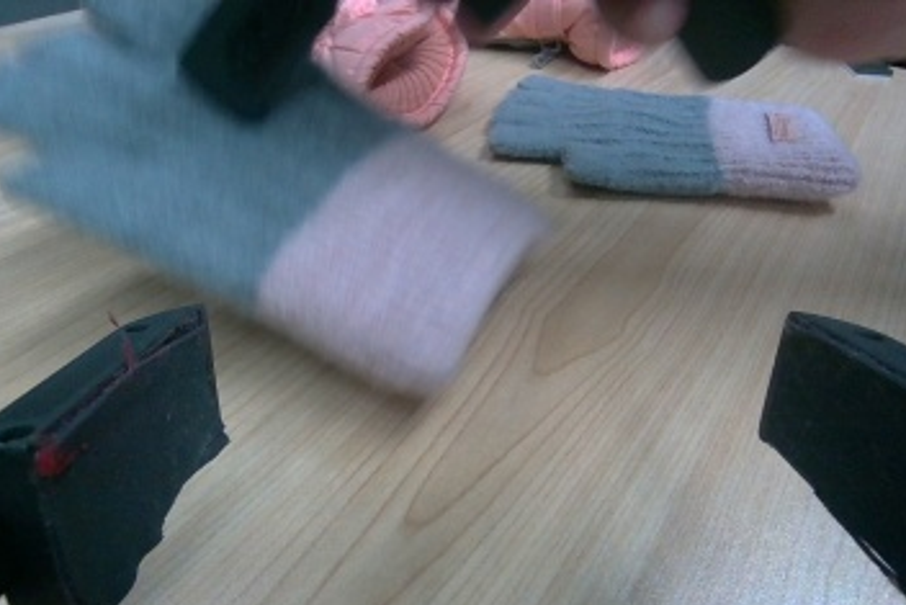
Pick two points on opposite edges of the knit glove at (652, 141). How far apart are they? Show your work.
Physical span ≈ 15.4 cm
Edge pixels: (493, 123), (856, 166)
Apparent span = √((856 - 493)² + (166 - 123)²) = 366 px
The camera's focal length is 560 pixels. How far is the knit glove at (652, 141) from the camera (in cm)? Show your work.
Depth = focal length × physical span / apparent span = 560 × 15.4 / 366 = 23.6 cm
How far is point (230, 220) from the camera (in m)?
0.15
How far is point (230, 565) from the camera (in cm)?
12.2
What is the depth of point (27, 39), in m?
0.38
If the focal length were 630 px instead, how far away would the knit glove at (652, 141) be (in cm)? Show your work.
Depth = focal length × physical span / apparent span = 630 × 15.4 / 366 = 26.5 cm
